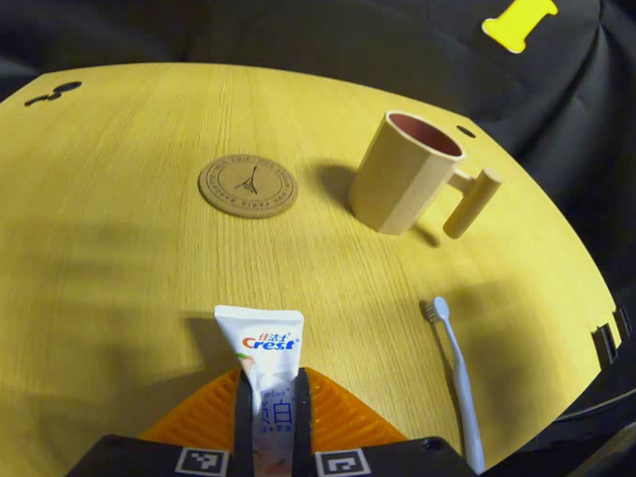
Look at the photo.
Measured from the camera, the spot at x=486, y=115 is 69.1 centimetres away.
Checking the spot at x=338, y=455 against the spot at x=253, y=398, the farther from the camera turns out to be the spot at x=253, y=398.
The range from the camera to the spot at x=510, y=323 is 26.5 centimetres.
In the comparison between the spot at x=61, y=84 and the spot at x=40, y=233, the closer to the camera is the spot at x=40, y=233.
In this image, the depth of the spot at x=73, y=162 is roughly 21.9 centimetres.
